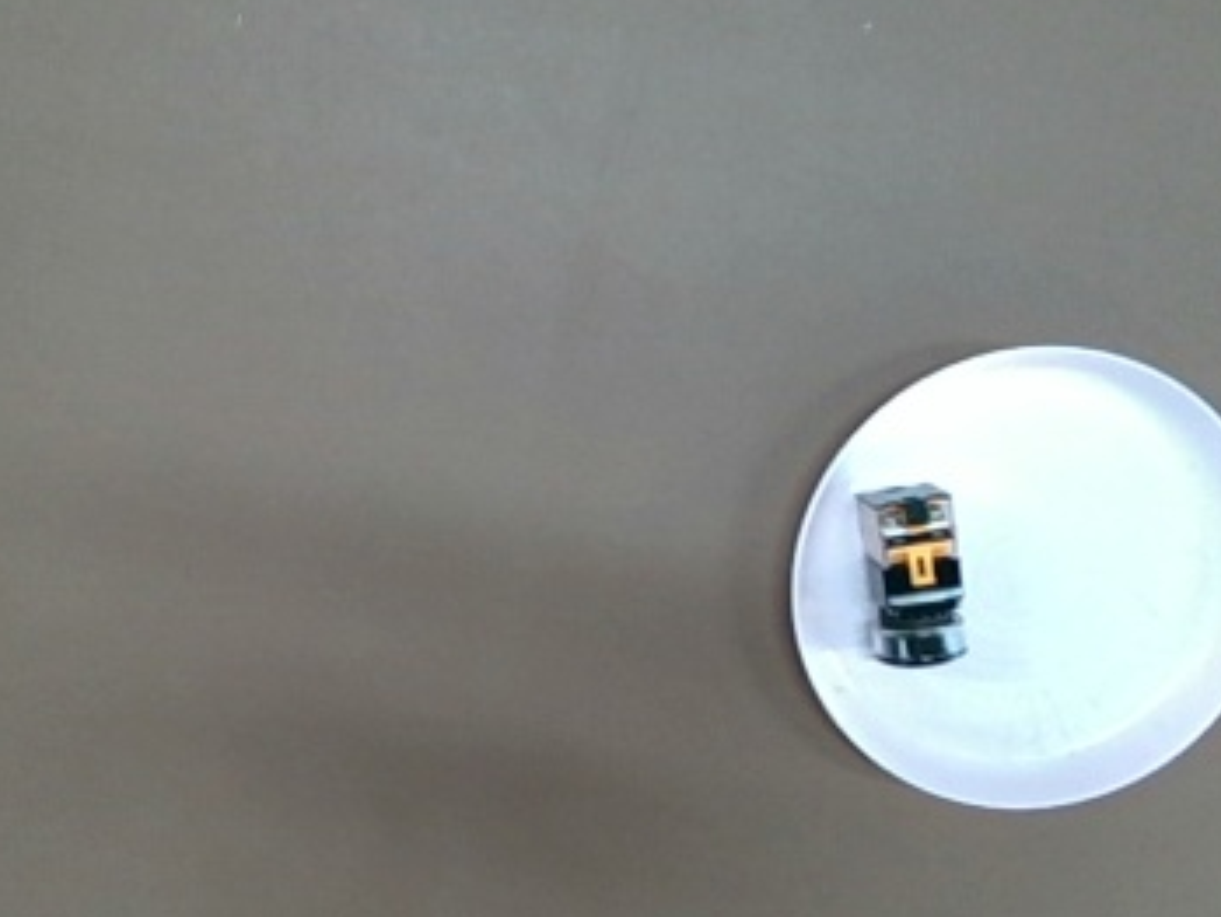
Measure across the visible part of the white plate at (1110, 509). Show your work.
Actual size: about 18.5 cm
Edge pixels: (1033, 348), (1033, 806)
Size in pixels = 806 - 348 = 458 px
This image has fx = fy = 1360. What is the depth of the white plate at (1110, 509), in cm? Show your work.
Distance from the camera = focal length * actual size / size in pixels = 1360 * 18.5 / 458 = 54.9 cm
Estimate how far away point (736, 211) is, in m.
0.53
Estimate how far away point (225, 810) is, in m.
0.59
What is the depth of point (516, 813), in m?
0.58
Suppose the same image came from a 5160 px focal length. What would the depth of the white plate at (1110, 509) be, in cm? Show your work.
Distance from the camera = focal length * actual size / size in pixels = 5160 * 18.5 / 458 = 208.4 cm
